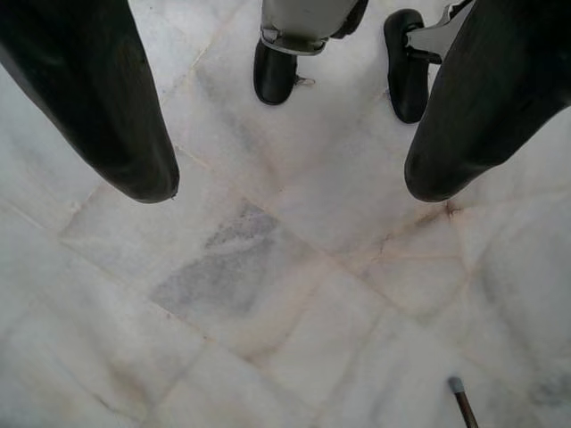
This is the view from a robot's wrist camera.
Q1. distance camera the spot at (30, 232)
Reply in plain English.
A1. In this image, the depth of the spot at (30, 232) is roughly 0.580 m.

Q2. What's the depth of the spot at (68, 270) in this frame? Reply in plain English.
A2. The distance between the lens and the spot at (68, 270) is 0.594 m.

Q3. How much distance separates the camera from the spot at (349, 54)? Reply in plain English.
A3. From the lens, the spot at (349, 54) is about 0.608 m away.

